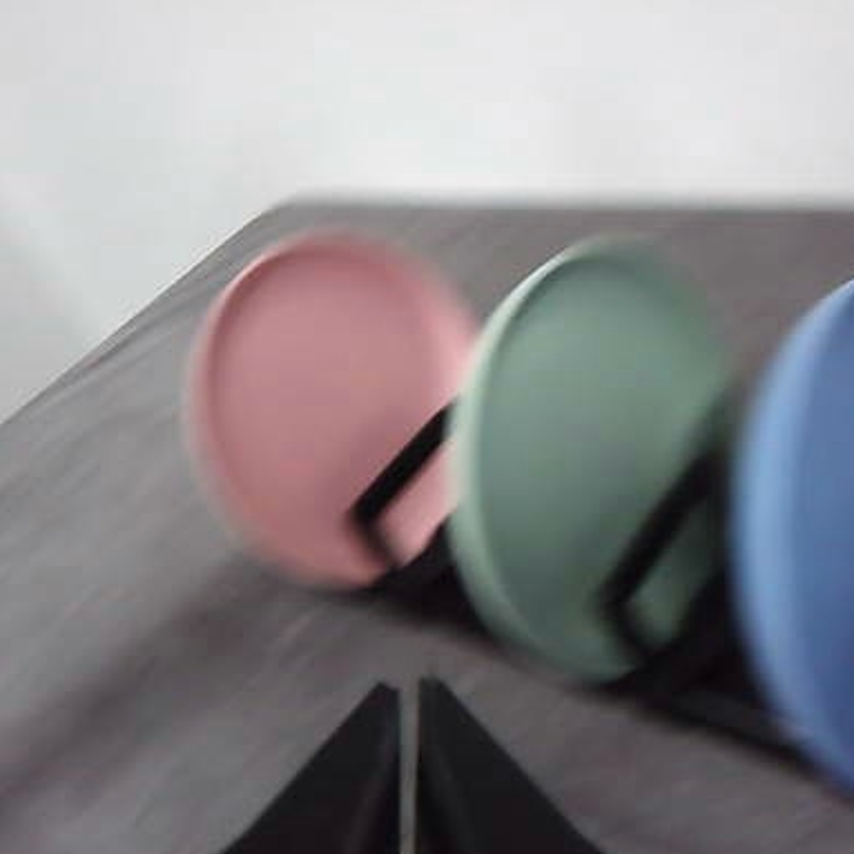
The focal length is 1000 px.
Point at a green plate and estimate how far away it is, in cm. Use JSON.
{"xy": [596, 382], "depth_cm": 47.0}
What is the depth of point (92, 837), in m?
0.540
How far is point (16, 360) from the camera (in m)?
1.681
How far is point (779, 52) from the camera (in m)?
0.704
